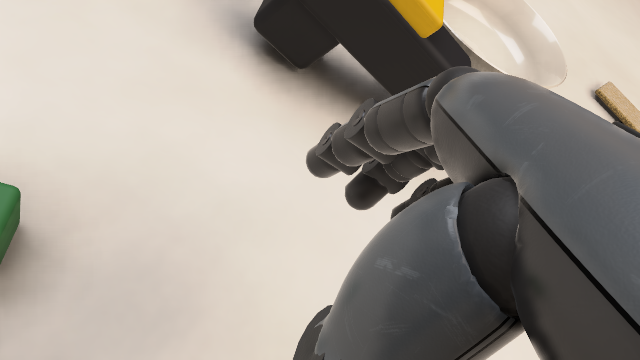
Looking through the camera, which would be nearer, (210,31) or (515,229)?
(515,229)

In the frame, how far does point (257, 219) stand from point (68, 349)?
129 mm

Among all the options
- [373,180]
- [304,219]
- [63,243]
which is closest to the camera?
[373,180]

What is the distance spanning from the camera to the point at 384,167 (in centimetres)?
20.6

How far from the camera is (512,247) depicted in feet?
0.262

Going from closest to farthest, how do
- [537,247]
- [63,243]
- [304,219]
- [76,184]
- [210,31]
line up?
1. [537,247]
2. [63,243]
3. [76,184]
4. [304,219]
5. [210,31]

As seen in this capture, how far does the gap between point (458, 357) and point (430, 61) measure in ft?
1.053

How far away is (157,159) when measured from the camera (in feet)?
1.023

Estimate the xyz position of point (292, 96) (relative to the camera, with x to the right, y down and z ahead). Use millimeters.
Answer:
(-22, -67, 401)

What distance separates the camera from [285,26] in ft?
1.260

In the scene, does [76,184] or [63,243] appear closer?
[63,243]

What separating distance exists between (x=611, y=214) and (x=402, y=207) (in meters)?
0.155

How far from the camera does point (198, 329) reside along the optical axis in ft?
0.873

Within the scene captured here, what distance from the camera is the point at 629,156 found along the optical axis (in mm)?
74

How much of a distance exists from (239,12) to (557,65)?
1.134ft

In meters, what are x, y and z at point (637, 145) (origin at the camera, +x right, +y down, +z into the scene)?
(0.050, -0.005, 0.078)

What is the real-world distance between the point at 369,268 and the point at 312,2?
0.304 metres

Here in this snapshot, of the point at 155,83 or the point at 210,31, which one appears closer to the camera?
the point at 155,83

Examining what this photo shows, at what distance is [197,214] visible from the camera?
303 mm

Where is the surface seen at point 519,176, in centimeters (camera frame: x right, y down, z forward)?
(3.3, -0.1, 8.3)

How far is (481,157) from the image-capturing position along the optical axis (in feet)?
0.315

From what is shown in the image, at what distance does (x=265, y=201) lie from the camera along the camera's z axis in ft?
1.089

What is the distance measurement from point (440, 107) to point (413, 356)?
5.8 centimetres
